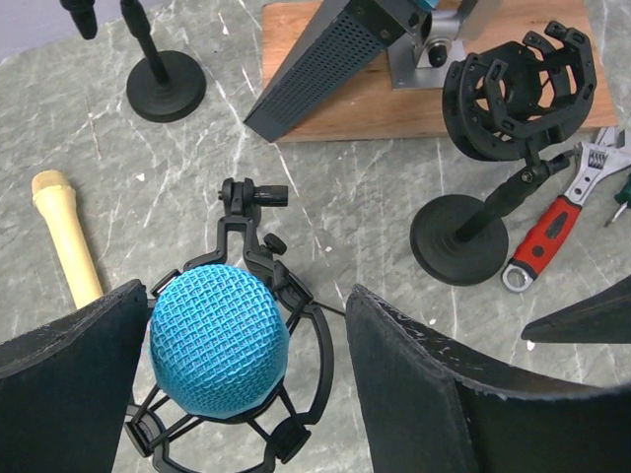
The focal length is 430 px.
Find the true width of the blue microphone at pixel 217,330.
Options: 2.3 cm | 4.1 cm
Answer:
4.1 cm
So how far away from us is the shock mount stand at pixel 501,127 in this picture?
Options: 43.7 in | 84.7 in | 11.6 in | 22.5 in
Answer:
11.6 in
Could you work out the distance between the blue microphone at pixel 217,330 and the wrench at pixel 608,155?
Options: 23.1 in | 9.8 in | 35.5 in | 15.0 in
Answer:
23.1 in
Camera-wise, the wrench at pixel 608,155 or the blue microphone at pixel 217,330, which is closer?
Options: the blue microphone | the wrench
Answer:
the blue microphone
